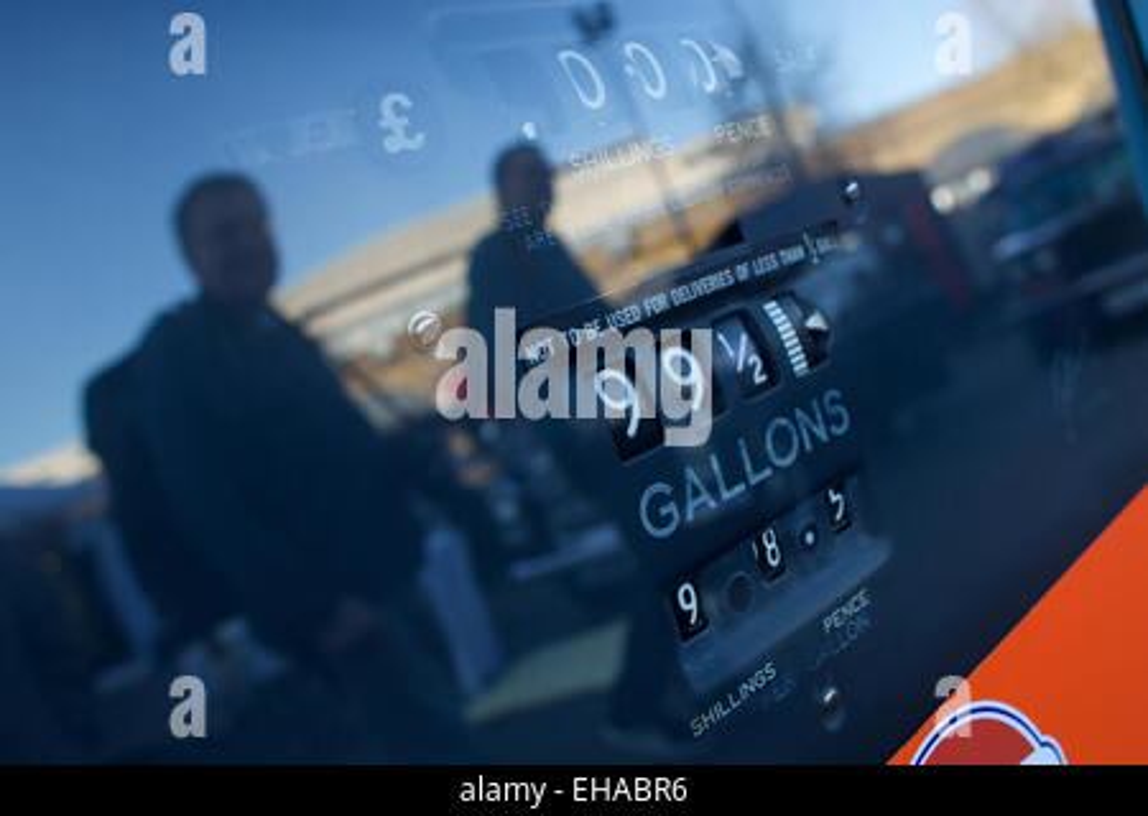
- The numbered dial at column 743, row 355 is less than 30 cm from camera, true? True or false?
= False
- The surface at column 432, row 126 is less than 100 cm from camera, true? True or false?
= True
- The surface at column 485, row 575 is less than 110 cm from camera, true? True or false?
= True
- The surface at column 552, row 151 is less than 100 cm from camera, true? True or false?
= True
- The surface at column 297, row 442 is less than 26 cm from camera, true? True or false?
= False
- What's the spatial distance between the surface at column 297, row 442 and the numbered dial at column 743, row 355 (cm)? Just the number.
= 19.1
